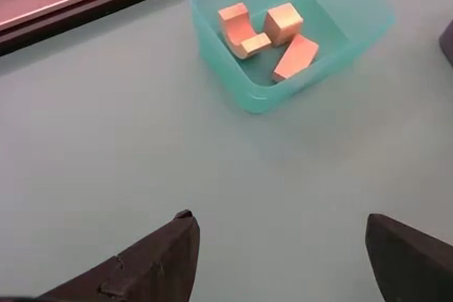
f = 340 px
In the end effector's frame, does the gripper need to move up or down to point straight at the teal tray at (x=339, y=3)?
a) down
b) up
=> b
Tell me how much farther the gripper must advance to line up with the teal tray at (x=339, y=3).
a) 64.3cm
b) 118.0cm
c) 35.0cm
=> c
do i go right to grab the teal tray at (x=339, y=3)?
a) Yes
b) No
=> a
